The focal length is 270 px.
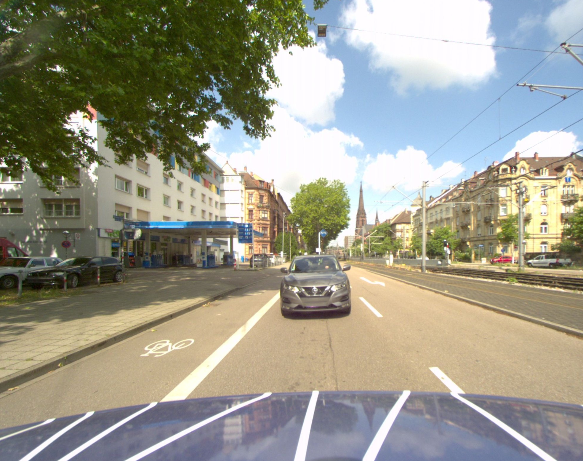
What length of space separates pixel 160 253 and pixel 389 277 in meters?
28.0

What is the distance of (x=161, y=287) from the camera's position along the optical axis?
13.9m

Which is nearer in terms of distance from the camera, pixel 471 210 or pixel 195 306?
pixel 195 306

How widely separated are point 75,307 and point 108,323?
2755 mm

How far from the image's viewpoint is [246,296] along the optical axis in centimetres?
1156

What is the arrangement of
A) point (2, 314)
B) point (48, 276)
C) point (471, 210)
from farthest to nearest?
point (471, 210) → point (48, 276) → point (2, 314)

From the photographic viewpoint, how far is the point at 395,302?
8.58m

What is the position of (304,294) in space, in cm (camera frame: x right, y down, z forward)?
(31, 148, 608)

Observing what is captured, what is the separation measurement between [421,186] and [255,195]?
135 feet

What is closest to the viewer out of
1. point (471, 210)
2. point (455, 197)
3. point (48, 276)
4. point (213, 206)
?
point (48, 276)

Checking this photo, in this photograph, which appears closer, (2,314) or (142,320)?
(142,320)

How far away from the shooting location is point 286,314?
6.44m

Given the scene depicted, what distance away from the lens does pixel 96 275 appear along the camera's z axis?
13.7m

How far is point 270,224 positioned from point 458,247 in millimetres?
46001

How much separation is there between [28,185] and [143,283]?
67.4ft

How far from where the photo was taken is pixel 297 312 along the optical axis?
19.6 feet

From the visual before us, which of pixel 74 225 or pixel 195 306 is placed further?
pixel 74 225

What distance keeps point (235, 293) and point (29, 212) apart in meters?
25.1

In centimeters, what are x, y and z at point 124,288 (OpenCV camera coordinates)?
(-771, 276, 1319)

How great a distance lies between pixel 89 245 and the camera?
25891 mm

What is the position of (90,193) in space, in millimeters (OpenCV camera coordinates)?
(-17686, -3176, 26260)

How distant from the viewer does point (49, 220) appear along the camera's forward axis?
26.2 meters

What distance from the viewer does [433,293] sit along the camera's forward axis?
31.2 ft
